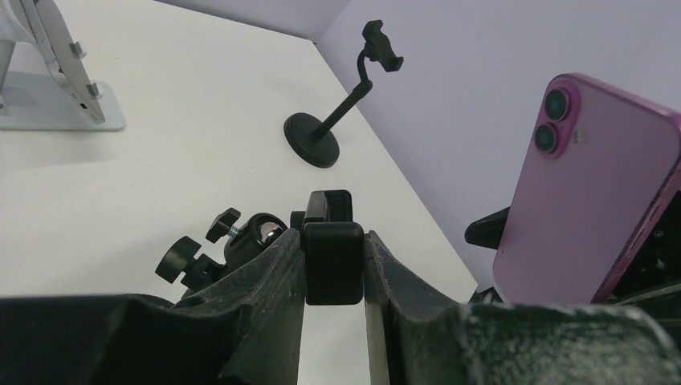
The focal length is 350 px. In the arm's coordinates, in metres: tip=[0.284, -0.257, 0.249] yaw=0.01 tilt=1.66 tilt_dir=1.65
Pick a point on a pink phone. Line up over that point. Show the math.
Pink phone: at (597, 188)
Going straight down, the gripper lands at: (151, 377)
Offset right in the image ≈ 0.076 m
Offset up in the image ≈ 0.013 m
Image right, in the arm's axes = (cos(yaw), sin(yaw)) = (cos(0.01), sin(0.01)) = (1.000, 0.010)
Image up, in the arm's axes = (-sin(yaw), cos(yaw)) = (-0.010, 1.000)
Move = offset right × image right + offset up × image up = 0.076 × (1.000, 0.010) + 0.013 × (-0.010, 1.000) = (0.076, 0.014) m
New position = tip + move = (0.284, -0.257) + (0.076, 0.014) = (0.360, -0.243) m
Length of the move = √(0.076² + 0.014²) = 0.077 m
Lined up to begin with (within 0.02 m)? 0.077 ≥ 0.02, so no
